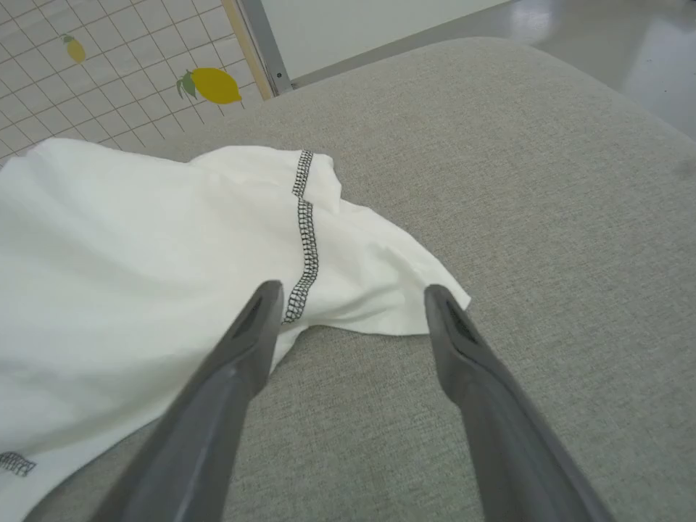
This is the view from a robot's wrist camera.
Give the depth of the point at (x=341, y=356) relative to the camera. Use centimetres.

17.3 centimetres

Give the depth of the garment @ (x=56, y=275) relative to the camera. Use centimetres.

17.4 centimetres

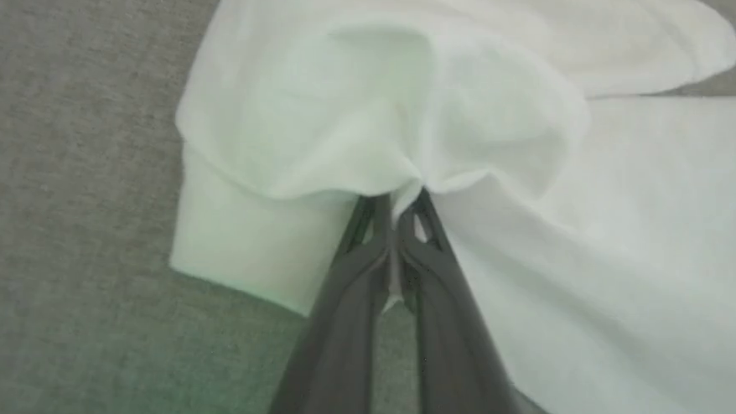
Give the depth of the point at (x=527, y=332) relative to the camera. Use centimetres.

10.9 centimetres

Give the depth of the point at (x=687, y=74) relative to the camera. Use centimetres.

11.4 centimetres

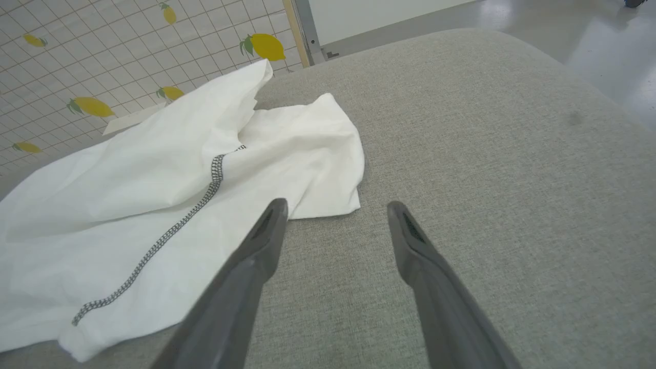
Give the depth of the garment @ (x=154, y=195) relative to the camera. Use centimetres.

20.4 centimetres

Give the depth of the point at (x=298, y=58) relative to the camera. Use centimetres.

77.6 centimetres

